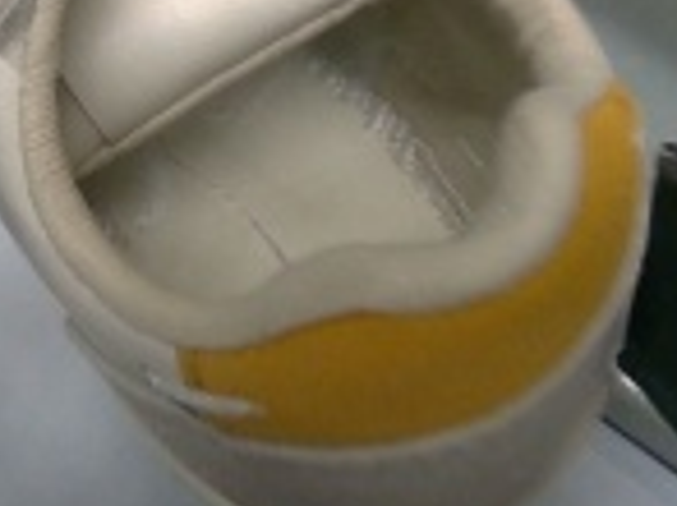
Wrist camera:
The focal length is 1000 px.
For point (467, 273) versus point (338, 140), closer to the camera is point (467, 273).
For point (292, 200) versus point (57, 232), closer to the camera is point (57, 232).
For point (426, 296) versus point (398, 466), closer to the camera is point (426, 296).
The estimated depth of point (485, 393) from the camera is 9.4 centimeters.
